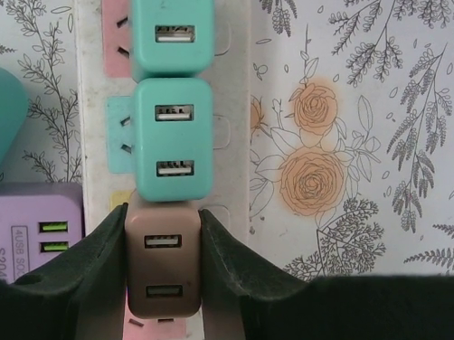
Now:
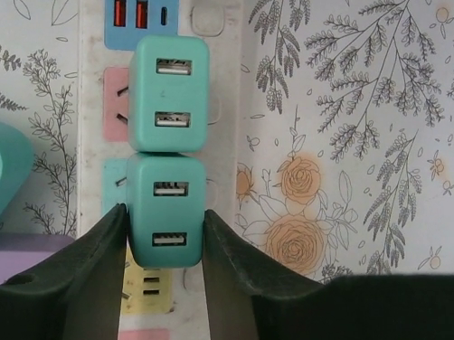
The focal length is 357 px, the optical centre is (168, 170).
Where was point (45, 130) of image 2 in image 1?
[37, 72]
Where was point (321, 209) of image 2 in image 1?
[339, 139]
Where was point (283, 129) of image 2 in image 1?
[293, 54]
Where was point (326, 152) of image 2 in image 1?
[343, 76]
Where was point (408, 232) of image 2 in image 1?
[437, 159]
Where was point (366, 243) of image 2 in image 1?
[391, 173]
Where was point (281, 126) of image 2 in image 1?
[291, 50]
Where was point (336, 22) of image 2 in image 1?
out of view
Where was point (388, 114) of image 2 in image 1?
[411, 28]
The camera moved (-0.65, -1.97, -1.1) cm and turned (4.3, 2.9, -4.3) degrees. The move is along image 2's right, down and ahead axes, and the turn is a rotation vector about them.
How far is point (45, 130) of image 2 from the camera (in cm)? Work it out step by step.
Same point in image 1: (37, 72)
Lens distortion: small
Without the rotation = (37, 72) rotated by (-4.3, -2.9, 4.3) degrees = (26, 89)
Disparity in y = 89 − 130 = -41 px
Pixels from centre = 89 − 170 = -81 px
Depth = (focal length × move down − pixels from centre × move ahead) ÷ disparity = (357 × (-1.97) − (-81) × (-1.1)) ÷ (-41) = (-703.29 − 89.1) ÷ (-41) = -792.39 ÷ (-41) = 19.3 cm
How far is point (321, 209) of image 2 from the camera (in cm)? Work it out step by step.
Same point in image 1: (339, 139)
Lens distortion: small
Without the rotation = (339, 139) rotated by (-4.3, -2.9, 4.3) degrees = (318, 178)
Disparity in y = 178 − 209 = -31 px
Pixels from centre = 178 − 170 = 8 px
Depth = (focal length × move down − pixels from centre × move ahead) ÷ disparity = (357 × (-1.97) − 8 × (-1.1)) ÷ (-31) = (-703.29 − (-8.8)) ÷ (-31) = -694.49 ÷ (-31) = 22.4 cm
